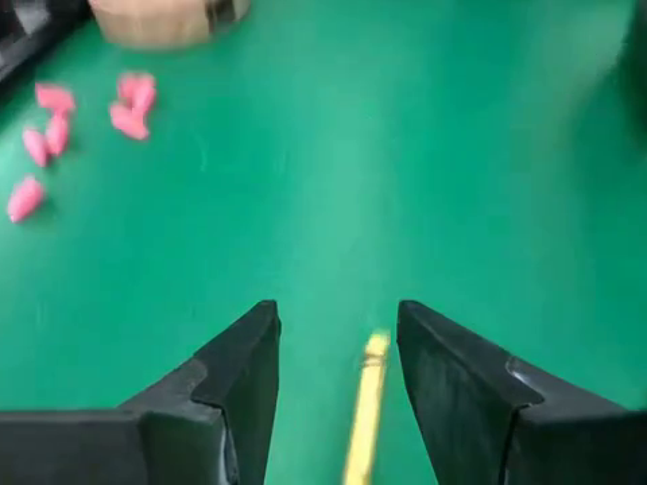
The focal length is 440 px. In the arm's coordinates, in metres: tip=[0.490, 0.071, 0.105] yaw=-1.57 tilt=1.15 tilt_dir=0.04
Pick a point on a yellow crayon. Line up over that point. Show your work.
Yellow crayon: pixel (365, 403)
Going straight down, the gripper lands at: (340, 456)
Gap right in the picture ≈ 0.011 m
Gap up in the picture ≈ 0.018 m
Picture right, in the arm's axes = (cos(yaw), sin(yaw)) = (cos(-1.57), sin(-1.57)) = (0.001, -1.000)
Picture up, in the arm's axes = (-sin(yaw), cos(yaw)) = (1.000, 0.001)
Move = gap right × picture right + gap up × picture up = 0.011 × (0.001, -1.000) + 0.018 × (1.000, 0.001) = (0.018, -0.011) m
Goal = tip + move = (0.490, 0.071) + (0.018, -0.011) = (0.508, 0.060) m
Distance to move = √(0.018² + (-0.011)²) = 0.021 m
Lined up before the move (within 0.02 m)? 0.021 ≥ 0.02, so no
